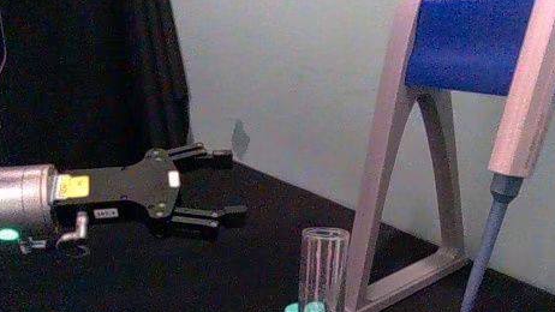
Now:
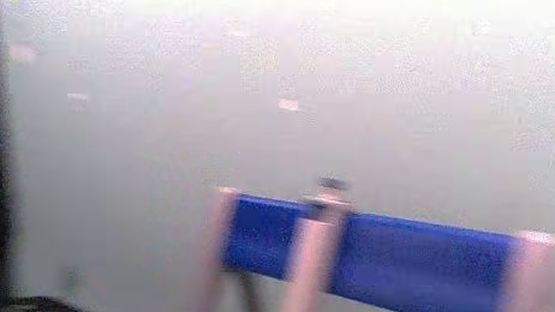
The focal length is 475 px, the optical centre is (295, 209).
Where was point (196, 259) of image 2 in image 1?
[364, 103]
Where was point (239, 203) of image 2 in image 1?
[429, 6]
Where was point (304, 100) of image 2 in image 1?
out of view
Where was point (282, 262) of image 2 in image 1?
[491, 72]
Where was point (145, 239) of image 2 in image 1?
[307, 86]
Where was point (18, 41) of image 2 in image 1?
out of view
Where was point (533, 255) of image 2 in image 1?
out of view
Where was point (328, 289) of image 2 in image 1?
out of view
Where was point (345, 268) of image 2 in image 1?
out of view
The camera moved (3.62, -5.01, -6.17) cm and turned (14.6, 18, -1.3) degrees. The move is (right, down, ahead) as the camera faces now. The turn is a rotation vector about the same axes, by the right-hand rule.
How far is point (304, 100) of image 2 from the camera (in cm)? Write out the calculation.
Match in image 1: out of view, so can't triangulate
Estimated depth ≈ 53.1 cm
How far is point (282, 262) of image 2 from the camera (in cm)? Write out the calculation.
Match in image 1: (491, 72)
Lens distortion: small
Corrected for the turn = (491, 72) rotated by (-14.6, -18, 1.3) degrees = (329, 205)
Shift in y = 205 - 262 = -57 px
Pixels from centre = 205 - 209 = -4 px
Depth = (focal length * move down - pixels from centre * move ahead) / shift = (475 * (-5.01) - (-4) * (-6.17)) / (-57) = (-2379.75 - 24.68) / (-57) = -2404.43 / (-57) = 42.2 cm
